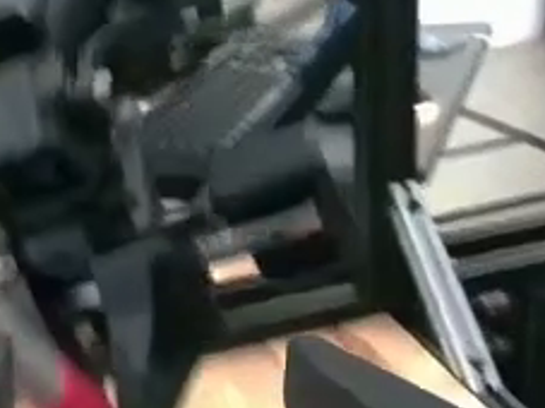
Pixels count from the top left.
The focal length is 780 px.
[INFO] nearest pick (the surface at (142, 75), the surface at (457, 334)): the surface at (142, 75)
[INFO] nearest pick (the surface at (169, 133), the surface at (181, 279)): the surface at (181, 279)
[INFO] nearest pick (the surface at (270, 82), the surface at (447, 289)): the surface at (447, 289)
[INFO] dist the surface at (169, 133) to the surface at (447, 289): 323 millimetres
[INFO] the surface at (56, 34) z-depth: 296 millimetres
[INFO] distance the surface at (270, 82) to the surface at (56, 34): 645 millimetres
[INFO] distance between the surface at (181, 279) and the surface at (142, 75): 89 millimetres
